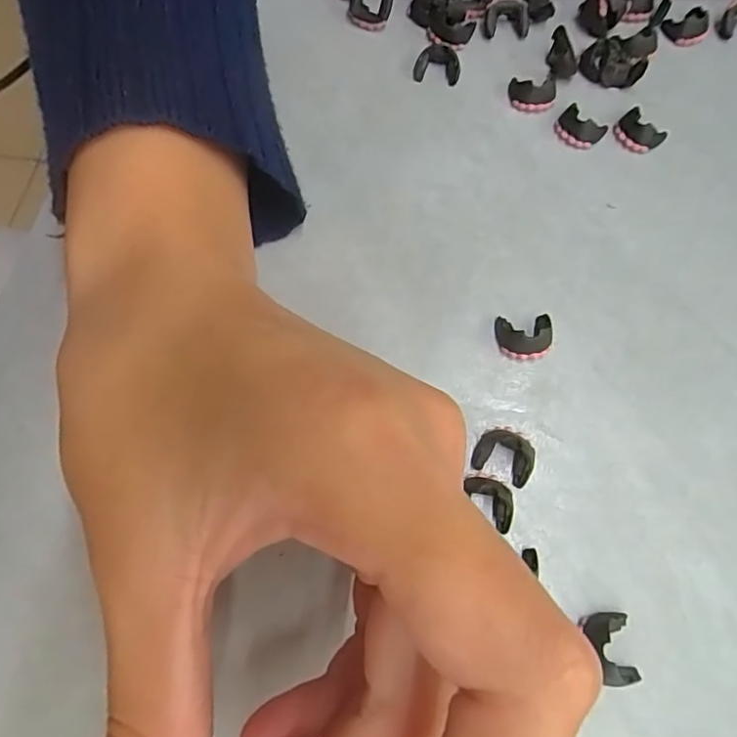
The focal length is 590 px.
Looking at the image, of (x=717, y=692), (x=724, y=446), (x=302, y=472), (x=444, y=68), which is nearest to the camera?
(x=302, y=472)

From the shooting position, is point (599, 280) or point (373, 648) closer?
point (373, 648)

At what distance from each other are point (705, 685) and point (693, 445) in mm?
59

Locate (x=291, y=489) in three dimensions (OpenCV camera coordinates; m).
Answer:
(-0.011, 0.017, 0.085)

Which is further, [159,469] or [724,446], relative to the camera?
[724,446]

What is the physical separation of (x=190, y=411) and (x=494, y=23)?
18.8 cm

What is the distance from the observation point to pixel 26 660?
0.14 metres

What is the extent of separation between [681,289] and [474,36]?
115 millimetres

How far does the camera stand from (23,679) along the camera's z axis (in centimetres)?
14.2

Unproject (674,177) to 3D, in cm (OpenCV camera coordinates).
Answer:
(10.1, -6.3, 18.8)

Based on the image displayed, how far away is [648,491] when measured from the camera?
0.509 ft

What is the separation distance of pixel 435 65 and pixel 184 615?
190 mm

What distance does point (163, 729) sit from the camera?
95 millimetres

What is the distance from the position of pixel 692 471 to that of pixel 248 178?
14.3cm

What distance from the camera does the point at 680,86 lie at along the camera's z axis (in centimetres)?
19.7

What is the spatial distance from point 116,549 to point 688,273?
0.17 m

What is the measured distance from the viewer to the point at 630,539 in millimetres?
151

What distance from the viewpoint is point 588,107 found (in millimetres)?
198

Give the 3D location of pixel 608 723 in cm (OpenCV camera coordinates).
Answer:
(5.6, 8.3, 13.7)

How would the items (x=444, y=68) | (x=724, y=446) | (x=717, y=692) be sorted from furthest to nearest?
(x=444, y=68)
(x=724, y=446)
(x=717, y=692)

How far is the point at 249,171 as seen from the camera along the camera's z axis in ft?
0.50

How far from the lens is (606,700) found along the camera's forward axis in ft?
0.45
